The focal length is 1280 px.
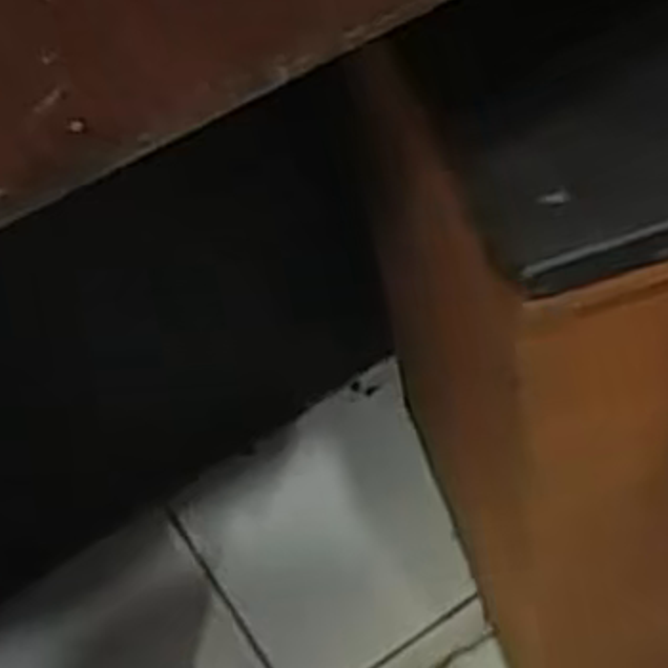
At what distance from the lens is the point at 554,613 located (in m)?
0.803

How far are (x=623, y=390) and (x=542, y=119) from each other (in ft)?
0.517

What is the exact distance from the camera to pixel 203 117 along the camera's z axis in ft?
1.147

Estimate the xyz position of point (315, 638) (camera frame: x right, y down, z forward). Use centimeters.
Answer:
(-1.2, 24.9, 109.3)

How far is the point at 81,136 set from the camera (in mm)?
341

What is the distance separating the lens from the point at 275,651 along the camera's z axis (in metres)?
1.090

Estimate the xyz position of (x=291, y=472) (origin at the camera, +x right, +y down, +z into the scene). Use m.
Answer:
(-0.036, 0.122, 1.173)

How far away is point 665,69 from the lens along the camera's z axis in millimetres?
587

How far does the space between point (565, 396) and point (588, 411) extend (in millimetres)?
16

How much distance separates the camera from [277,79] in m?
0.352

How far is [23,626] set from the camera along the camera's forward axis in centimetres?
115.3

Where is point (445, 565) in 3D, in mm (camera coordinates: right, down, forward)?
(97, 197, 1113)

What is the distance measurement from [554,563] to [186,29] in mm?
489

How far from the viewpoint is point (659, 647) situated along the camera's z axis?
2.870 ft

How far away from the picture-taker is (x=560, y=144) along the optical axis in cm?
55.9
